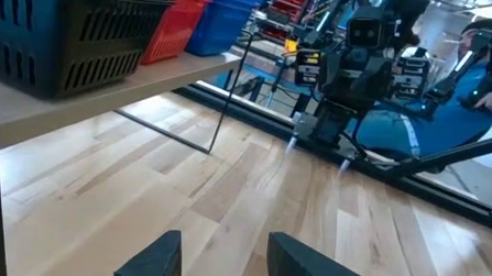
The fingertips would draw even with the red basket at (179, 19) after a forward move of 23.2 centimeters.
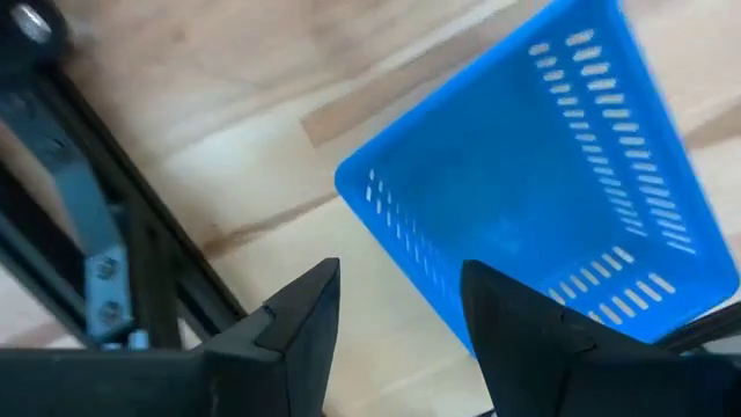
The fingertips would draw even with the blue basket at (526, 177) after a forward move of 10.4 centimeters.
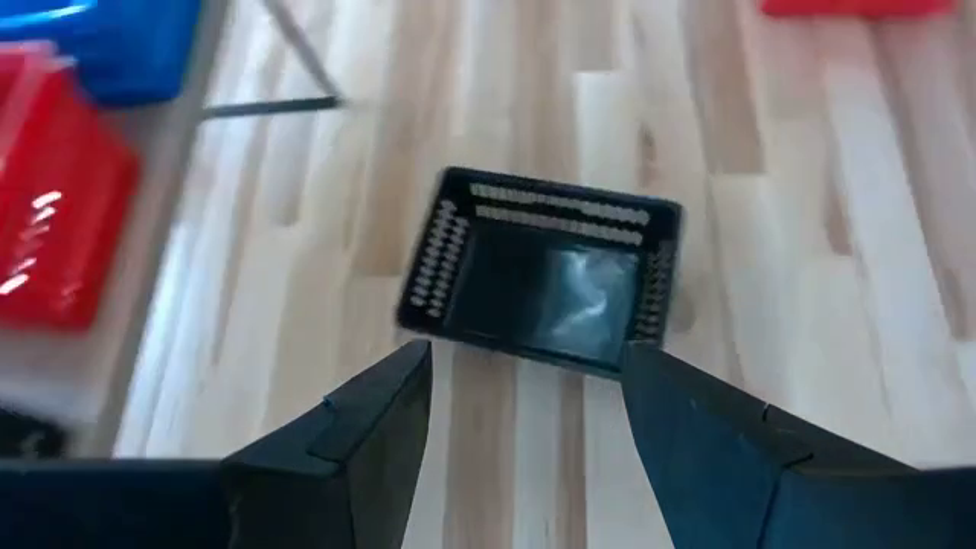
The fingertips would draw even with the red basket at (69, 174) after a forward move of 12.1 centimeters.
